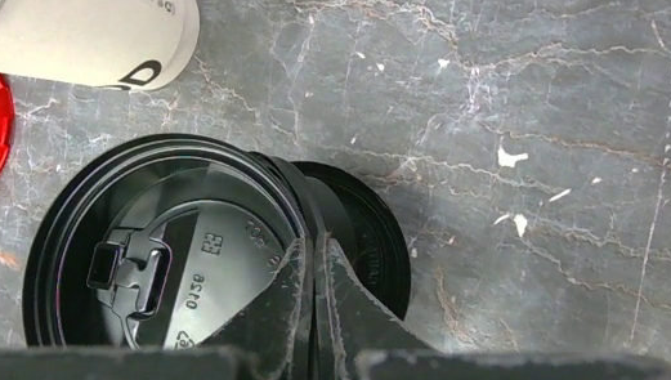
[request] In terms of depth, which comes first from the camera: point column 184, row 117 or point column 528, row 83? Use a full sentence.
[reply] Depth-wise, of point column 184, row 117 and point column 528, row 83, the nearer is point column 528, row 83.
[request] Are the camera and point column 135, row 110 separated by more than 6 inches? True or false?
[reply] True.
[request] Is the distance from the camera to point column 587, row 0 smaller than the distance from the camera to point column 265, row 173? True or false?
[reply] False.
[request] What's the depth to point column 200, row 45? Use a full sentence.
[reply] The photo places point column 200, row 45 at a depth of 10.7 inches.
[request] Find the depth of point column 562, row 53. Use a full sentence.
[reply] The depth of point column 562, row 53 is 8.2 inches.
